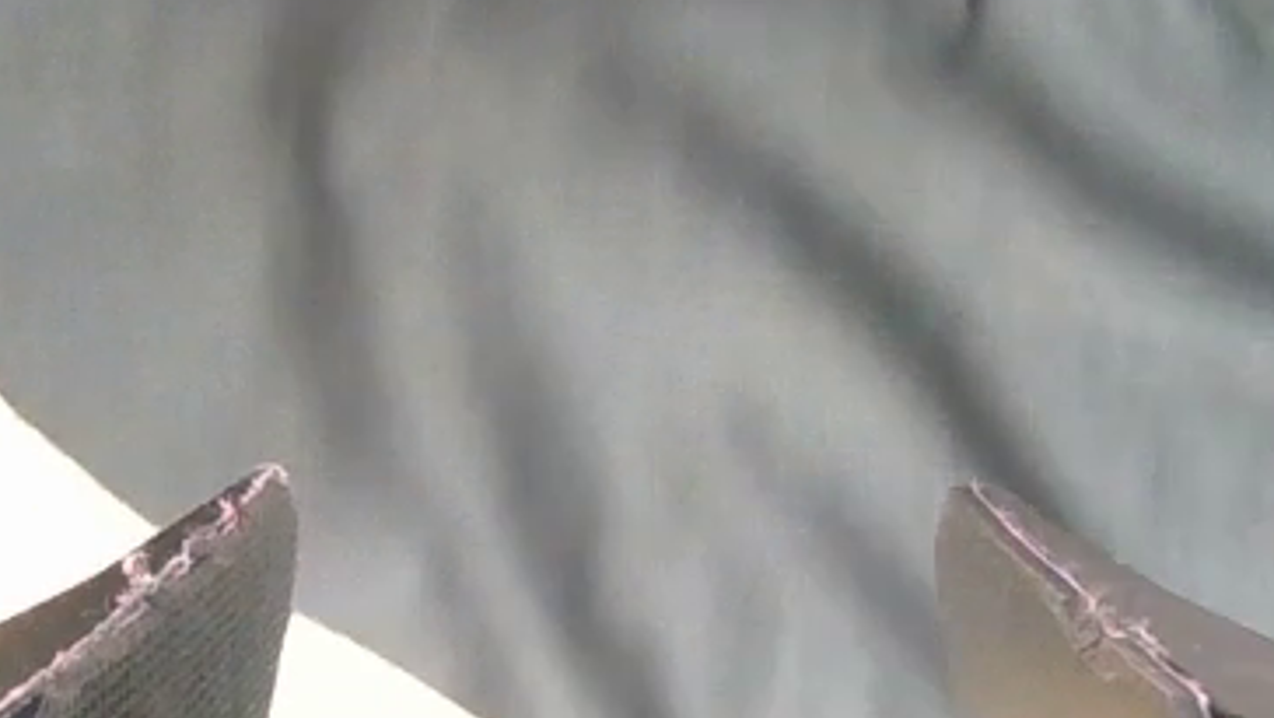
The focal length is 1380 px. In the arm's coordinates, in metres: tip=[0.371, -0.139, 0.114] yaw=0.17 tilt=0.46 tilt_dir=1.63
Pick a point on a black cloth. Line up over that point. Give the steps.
Black cloth: at (642, 36)
Going straight down, the gripper lands at: (600, 209)
Gap right in the image ≈ 0.007 m
Gap up in the image ≈ 0.031 m
Image right, in the arm's axes = (cos(yaw), sin(yaw)) = (cos(0.17), sin(0.17)) = (0.986, 0.169)
Image up, in the arm's axes = (-sin(yaw), cos(yaw)) = (-0.169, 0.986)
Move = gap right × image right + gap up × image up = 0.007 × (0.986, 0.169) + 0.031 × (-0.169, 0.986) = (0.002, 0.032) m
Target = tip + move = (0.371, -0.139) + (0.002, 0.032) = (0.373, -0.107) m
Length of the move = √(0.002² + 0.032²) = 0.032 m
Lined up before the move (within 0.02 m)? 0.032 ≥ 0.02, so no
